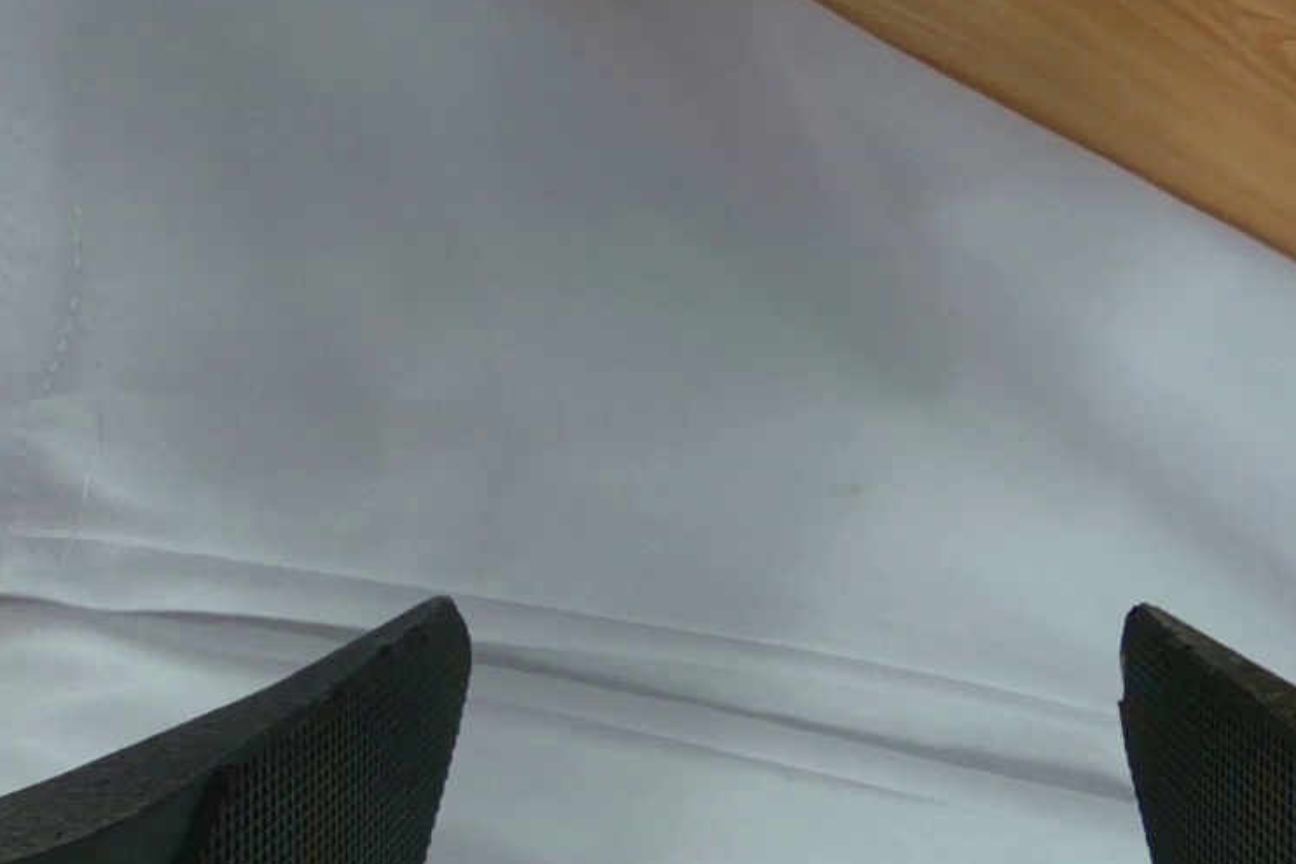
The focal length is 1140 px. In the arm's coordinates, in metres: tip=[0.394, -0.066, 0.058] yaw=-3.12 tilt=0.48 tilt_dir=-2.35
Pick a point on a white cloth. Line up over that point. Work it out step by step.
White cloth: at (420, 257)
Spot straight below the gripper: (685, 440)
Gap right in the picture ≈ -0.037 m
Gap up in the picture ≈ 0.038 m
Picture right, in the arm's axes = (cos(yaw), sin(yaw)) = (cos(-3.12), sin(-3.12)) = (-1.000, -0.022)
Picture up, in the arm's axes = (-sin(yaw), cos(yaw)) = (0.022, -1.000)
Move = gap right × picture right + gap up × picture up = -0.037 × (-1.000, -0.022) + 0.038 × (0.022, -1.000) = (0.038, -0.037) m
Target = tip + move = (0.394, -0.066) + (0.038, -0.037) = (0.432, -0.103) m
Length of the move = √(0.038² + (-0.037)²) = 0.053 m
Already lined up (within 0.02 m)? 0.053 ≥ 0.02, so no
